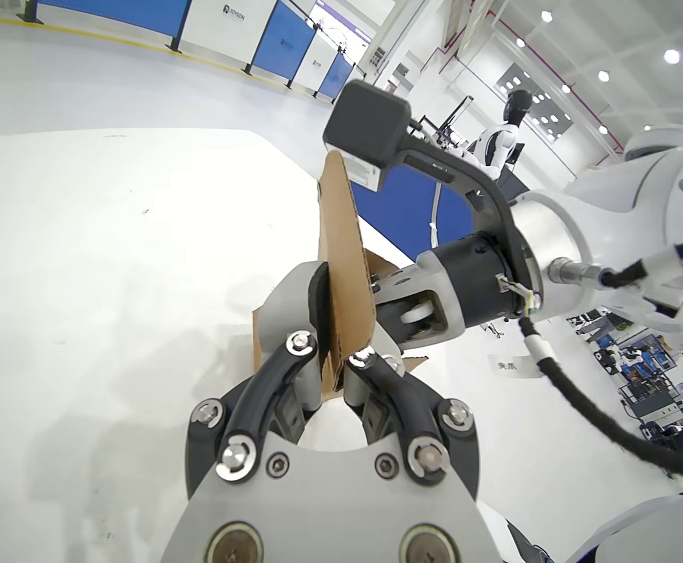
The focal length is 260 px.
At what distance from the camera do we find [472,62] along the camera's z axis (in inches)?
241.47

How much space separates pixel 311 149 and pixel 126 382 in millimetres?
3365

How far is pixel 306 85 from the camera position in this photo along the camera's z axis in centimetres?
487.6

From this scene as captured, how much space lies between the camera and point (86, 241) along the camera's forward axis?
0.206 meters

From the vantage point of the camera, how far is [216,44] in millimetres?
2948

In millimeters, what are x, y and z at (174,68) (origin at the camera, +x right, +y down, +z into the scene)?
(-1499, -2084, 2255)

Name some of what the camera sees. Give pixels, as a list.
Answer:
- carton (342, 257)

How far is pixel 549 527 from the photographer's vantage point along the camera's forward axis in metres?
1.295

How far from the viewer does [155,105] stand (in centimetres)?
165.1

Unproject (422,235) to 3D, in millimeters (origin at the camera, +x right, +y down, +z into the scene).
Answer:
(362, -210, 1016)

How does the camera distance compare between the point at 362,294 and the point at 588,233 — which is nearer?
the point at 362,294

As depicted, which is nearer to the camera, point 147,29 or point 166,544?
point 166,544

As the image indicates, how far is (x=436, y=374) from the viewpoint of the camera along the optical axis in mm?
384

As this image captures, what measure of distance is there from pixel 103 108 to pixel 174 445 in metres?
1.988

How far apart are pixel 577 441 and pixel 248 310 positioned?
3356 mm

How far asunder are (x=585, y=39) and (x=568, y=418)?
776.9 cm

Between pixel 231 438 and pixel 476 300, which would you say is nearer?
pixel 231 438

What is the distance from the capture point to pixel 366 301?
0.299 feet
